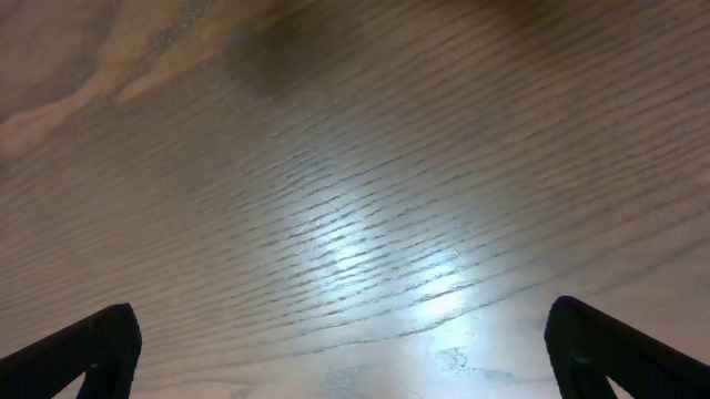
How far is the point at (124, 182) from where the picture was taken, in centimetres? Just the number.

18.3

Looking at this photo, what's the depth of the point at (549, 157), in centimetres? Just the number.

14.7

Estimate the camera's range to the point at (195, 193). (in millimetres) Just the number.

179

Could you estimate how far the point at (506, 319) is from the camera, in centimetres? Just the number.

18.2

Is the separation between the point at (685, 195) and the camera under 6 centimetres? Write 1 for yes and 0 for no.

0

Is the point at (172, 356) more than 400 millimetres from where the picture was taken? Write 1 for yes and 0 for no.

0

